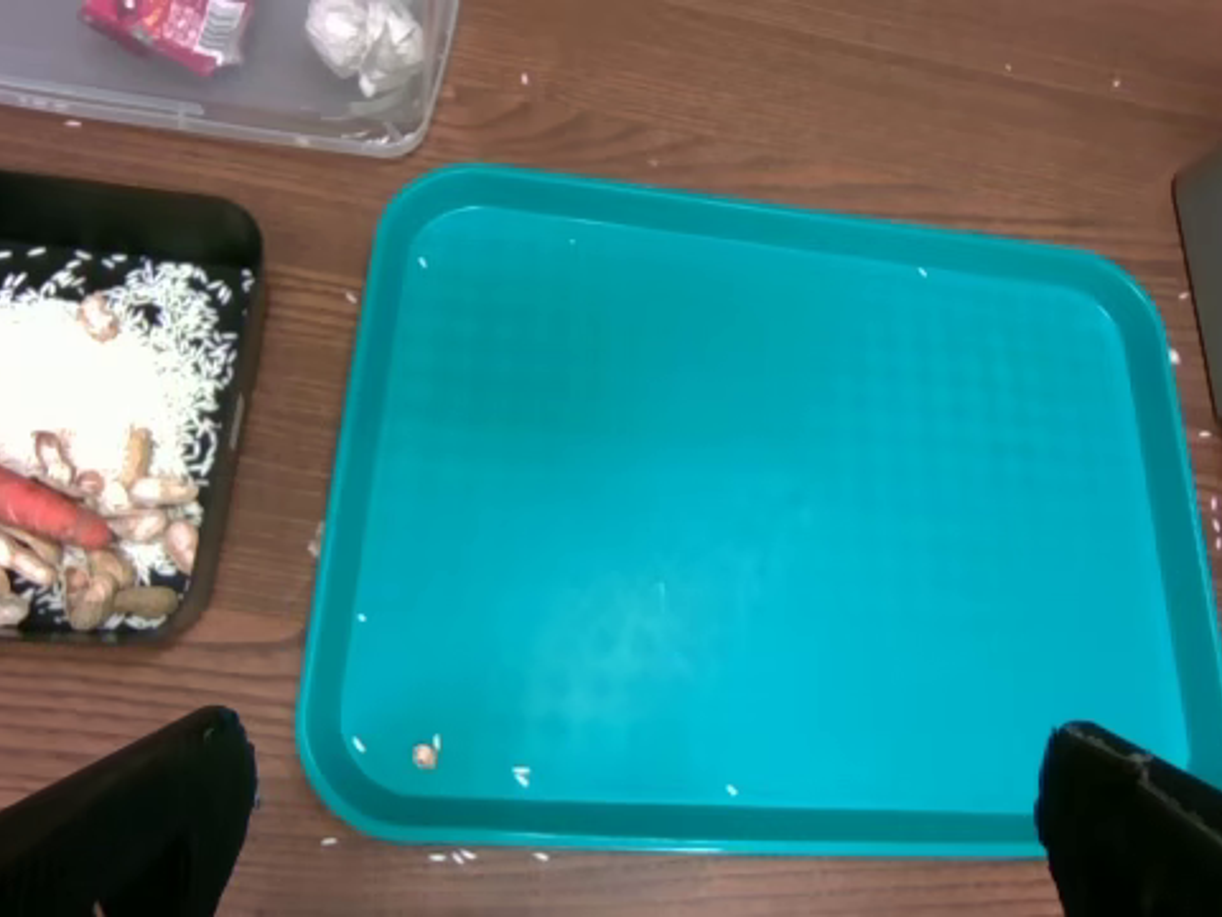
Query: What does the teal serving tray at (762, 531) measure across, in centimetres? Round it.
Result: 41 cm
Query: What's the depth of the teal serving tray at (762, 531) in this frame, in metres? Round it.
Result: 0.38 m
